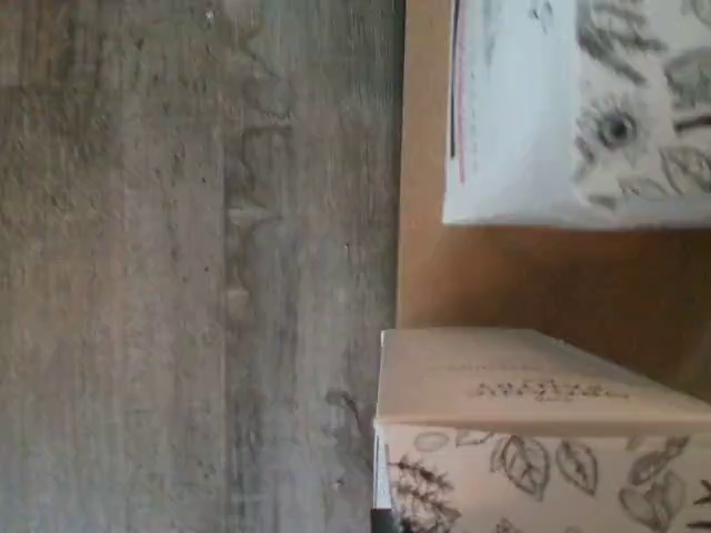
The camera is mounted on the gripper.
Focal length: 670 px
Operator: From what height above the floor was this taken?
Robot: 15 inches
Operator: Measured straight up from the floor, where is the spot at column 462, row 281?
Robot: 3 inches
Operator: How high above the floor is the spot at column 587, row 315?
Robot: 3 inches
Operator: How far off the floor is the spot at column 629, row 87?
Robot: 10 inches
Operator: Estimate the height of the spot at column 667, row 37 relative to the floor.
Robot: 10 inches
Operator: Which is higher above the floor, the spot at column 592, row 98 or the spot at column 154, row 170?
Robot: The spot at column 592, row 98
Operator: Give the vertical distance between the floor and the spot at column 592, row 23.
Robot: 10 inches
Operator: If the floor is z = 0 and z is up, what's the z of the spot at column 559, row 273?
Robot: 3 inches
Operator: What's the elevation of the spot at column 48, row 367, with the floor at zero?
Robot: 0 inches
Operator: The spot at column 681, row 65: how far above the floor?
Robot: 10 inches
